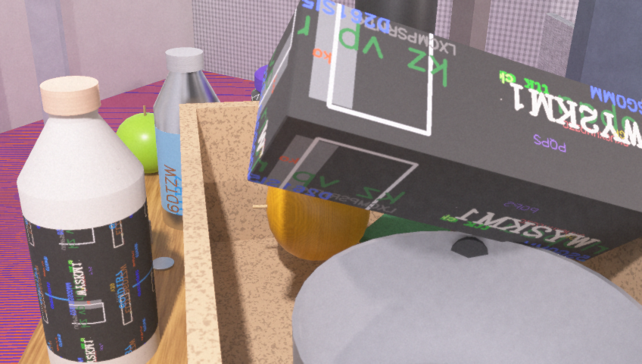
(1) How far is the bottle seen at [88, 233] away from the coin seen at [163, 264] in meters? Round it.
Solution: ~0.16 meters
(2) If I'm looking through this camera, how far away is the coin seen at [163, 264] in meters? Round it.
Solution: ~0.53 meters
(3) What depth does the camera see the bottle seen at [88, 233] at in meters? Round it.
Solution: ~0.37 meters
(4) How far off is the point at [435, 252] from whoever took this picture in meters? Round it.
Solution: ~0.39 meters
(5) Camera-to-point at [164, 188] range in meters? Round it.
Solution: ~0.57 meters
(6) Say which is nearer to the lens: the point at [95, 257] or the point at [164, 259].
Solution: the point at [95, 257]
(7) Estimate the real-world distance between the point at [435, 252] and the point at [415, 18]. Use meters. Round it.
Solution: ~0.27 meters
